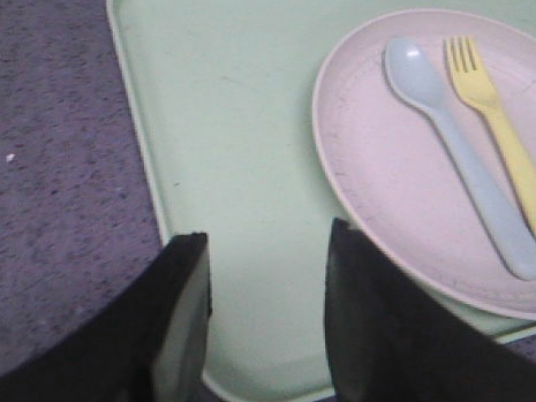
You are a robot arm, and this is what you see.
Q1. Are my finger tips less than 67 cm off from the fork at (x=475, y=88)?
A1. Yes

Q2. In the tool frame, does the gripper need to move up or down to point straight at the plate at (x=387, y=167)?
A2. Down

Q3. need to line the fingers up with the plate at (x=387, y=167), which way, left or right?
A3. Right

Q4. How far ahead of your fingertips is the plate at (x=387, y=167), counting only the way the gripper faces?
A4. Approximately 19.7 cm

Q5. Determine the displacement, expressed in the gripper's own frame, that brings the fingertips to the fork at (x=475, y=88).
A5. Right: 13.7 cm; down: 2.5 cm; forward: 25.3 cm

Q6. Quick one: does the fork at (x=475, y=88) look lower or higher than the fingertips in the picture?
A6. Higher

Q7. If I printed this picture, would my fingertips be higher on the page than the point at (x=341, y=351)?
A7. Yes

